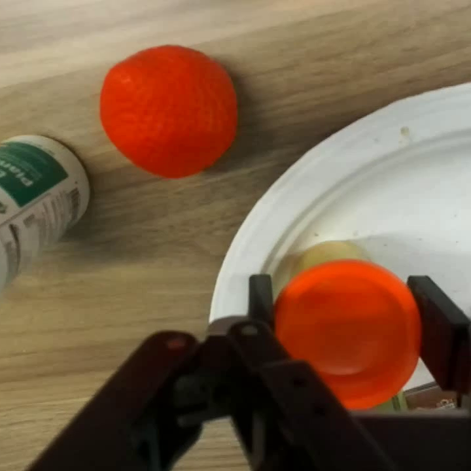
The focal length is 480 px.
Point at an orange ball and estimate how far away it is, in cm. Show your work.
Location: (169, 111)
Opposite edges: (99, 111), (237, 111)
Size in the image = 237 - 99 = 138 px
Actual size ≈ 4.3 cm
Depth = focal length * actual size / size in the image = 480 * 4.3 / 138 = 15.0 cm
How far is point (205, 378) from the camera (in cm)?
11.4
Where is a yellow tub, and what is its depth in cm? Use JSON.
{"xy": [346, 333], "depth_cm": 15.8}
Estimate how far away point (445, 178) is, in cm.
18.6
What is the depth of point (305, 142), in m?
0.187
